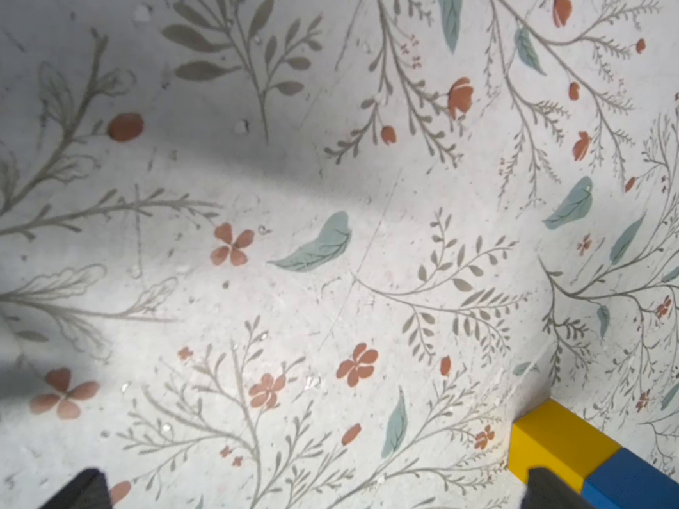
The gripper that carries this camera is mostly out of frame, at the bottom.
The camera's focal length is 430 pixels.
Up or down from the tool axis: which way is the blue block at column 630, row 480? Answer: Down
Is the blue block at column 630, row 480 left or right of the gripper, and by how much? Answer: Right by 14.6 cm
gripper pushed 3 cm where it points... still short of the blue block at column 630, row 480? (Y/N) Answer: Y
